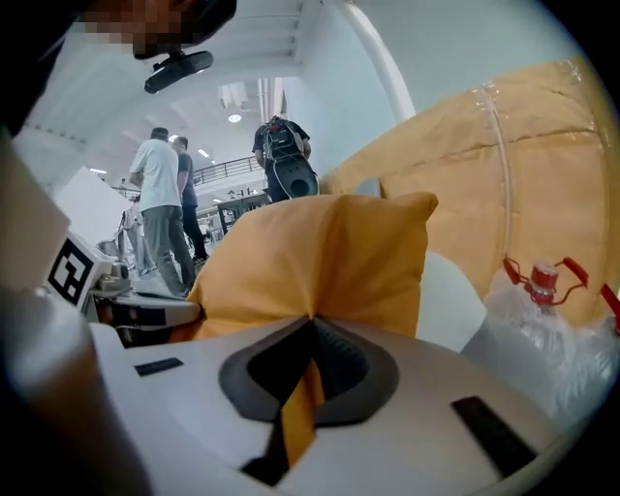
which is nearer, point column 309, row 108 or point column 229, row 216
point column 309, row 108
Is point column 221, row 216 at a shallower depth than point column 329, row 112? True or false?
false
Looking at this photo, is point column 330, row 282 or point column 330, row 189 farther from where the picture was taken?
point column 330, row 189
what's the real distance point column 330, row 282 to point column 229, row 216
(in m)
~2.46 m
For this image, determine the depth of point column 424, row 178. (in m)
~0.49 m
